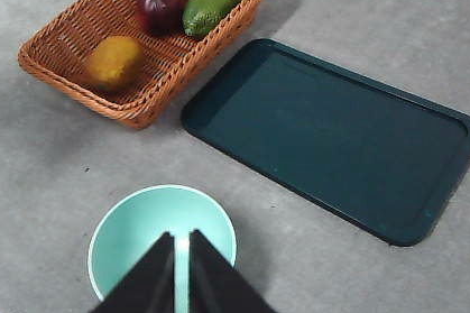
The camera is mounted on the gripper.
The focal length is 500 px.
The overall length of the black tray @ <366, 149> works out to 10.5 inches.
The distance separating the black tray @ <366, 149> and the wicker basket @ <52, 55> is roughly 14.3 inches.
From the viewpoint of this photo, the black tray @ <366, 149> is 19.4 inches away.
